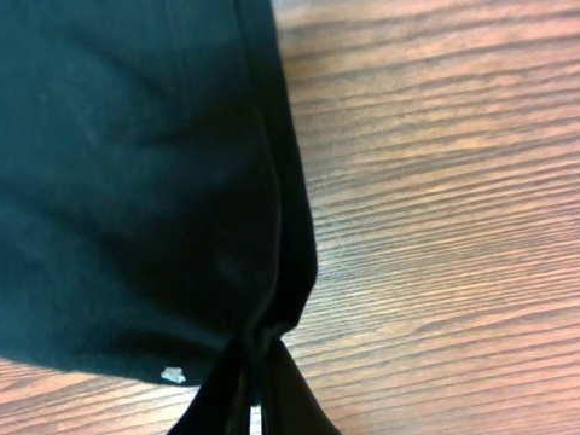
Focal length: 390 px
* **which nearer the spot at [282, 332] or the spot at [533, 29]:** The spot at [533, 29]
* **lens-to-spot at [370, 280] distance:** 199 millimetres
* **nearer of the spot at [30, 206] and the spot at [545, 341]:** The spot at [30, 206]
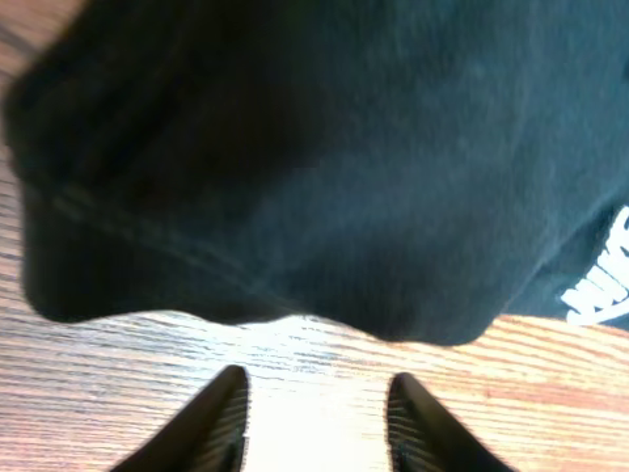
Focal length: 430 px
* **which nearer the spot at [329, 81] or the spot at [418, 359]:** The spot at [329, 81]
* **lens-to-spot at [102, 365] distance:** 109 millimetres
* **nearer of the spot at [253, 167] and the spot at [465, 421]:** The spot at [253, 167]
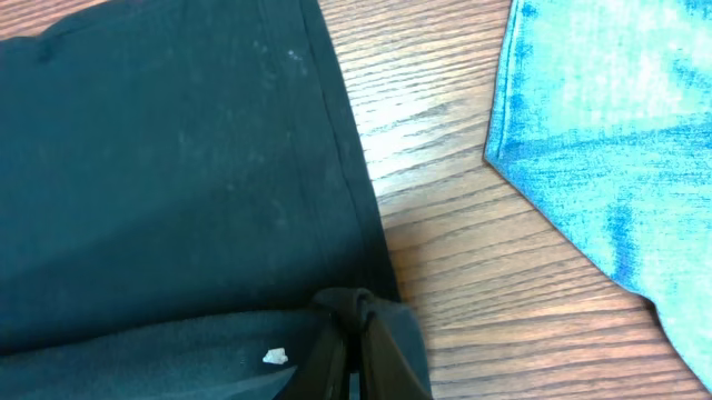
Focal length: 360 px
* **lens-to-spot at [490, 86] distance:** 194 millimetres
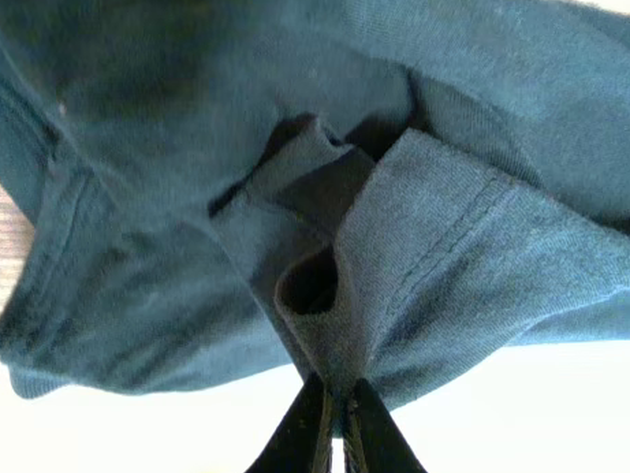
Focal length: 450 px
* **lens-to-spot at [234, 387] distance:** 201 millimetres
